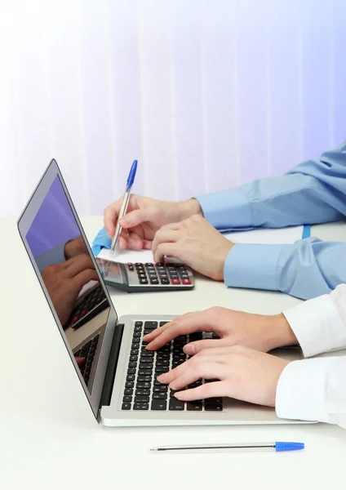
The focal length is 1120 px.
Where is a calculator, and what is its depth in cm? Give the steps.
Pixel: (146, 276)
Opposite edges: (100, 272), (193, 279)
Apparent span = √((193 - 100)² + (279 - 272)²) = 93 px
Real span ≈ 12.1 cm
Distance = focal length · real span / apparent span = 1120 · 12.1 / 93 = 145.7 cm
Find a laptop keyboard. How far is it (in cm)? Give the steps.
Pixel: (154, 367)
Opposite edges: (135, 323), (182, 411)
Apparent span = √((182 - 135)² + (411 - 323)²) = 100 px
Real span ≈ 10.4 cm
Distance = focal length · real span / apparent span = 1120 · 10.4 / 100 = 116.5 cm
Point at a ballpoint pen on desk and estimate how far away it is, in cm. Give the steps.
Pixel: (232, 447)
Opposite edges: (150, 450), (303, 445)
Apparent span = √((303 - 150)² + (450 - 445)²) = 153 px
Real span ≈ 14.5 cm
Distance = focal length · real span / apparent span = 1120 · 14.5 / 153 = 106.1 cm
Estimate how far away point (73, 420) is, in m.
1.121
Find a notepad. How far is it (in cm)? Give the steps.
Pixel: (231, 236)
Opposite edges: (97, 256), (303, 231)
Apparent span = √((303 - 97)² + (256 - 231)²) = 208 px
Real span ≈ 29.9 cm
Distance = focal length · real span / apparent span = 1120 · 29.9 / 208 = 161.0 cm
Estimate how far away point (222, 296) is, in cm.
142.0
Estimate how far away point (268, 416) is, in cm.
110.8
